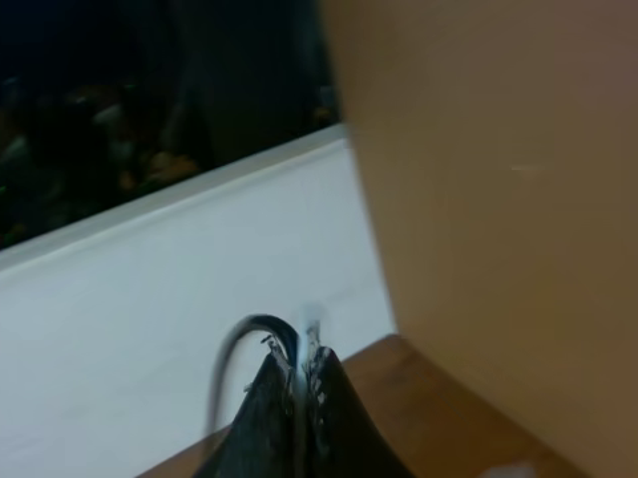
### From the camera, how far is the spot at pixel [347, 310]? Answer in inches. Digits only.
29.2

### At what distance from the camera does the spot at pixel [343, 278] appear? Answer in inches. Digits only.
28.4

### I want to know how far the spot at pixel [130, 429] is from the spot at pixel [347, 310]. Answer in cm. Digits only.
38.1

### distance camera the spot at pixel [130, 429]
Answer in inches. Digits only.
24.0

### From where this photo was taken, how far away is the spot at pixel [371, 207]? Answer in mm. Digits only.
670

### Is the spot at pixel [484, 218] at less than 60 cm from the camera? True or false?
True

